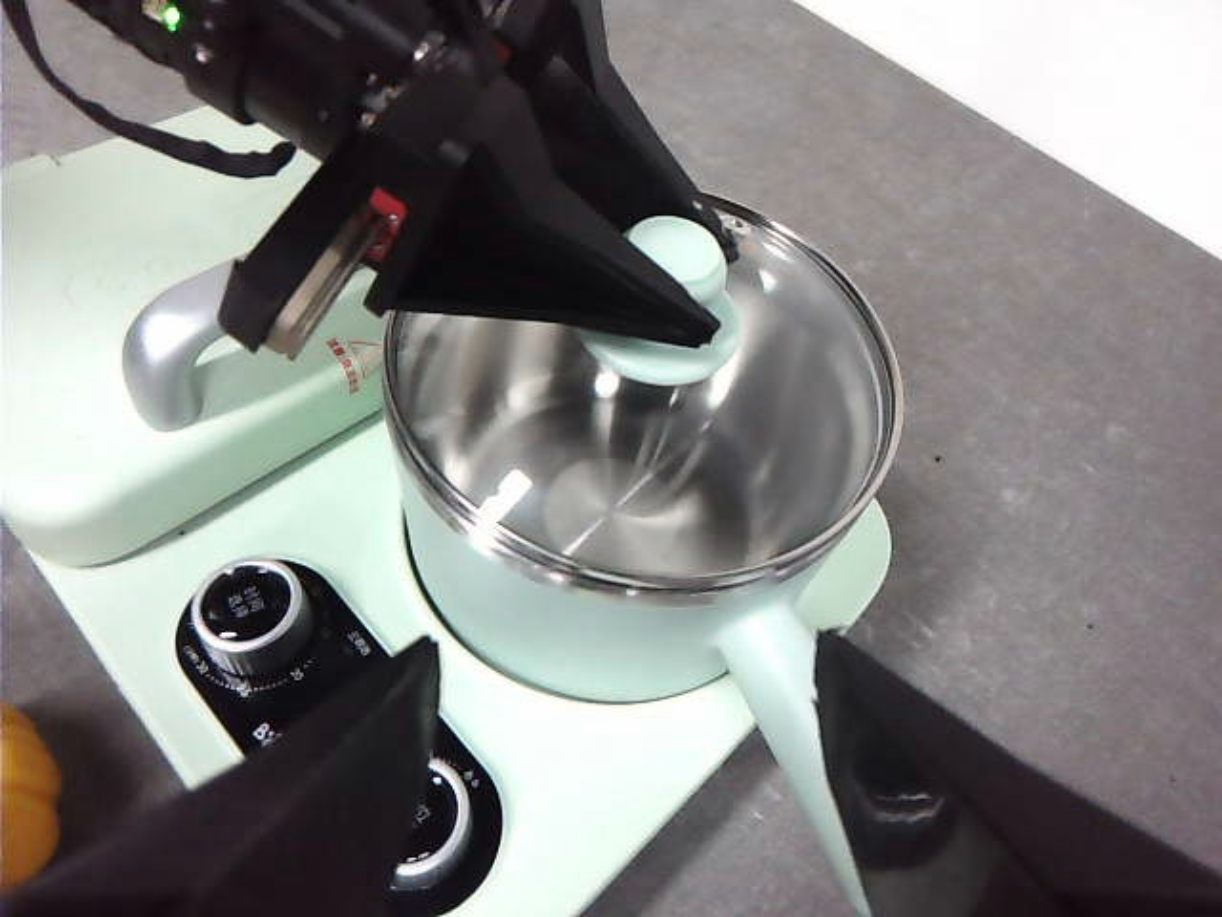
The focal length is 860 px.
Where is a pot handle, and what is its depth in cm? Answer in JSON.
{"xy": [766, 644], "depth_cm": 24.2}
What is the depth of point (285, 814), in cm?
7.8
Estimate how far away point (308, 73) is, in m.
0.183
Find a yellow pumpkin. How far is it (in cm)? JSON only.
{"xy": [27, 765], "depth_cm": 27.2}
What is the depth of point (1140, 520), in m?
0.436
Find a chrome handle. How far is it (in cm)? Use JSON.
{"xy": [167, 339], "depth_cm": 27.1}
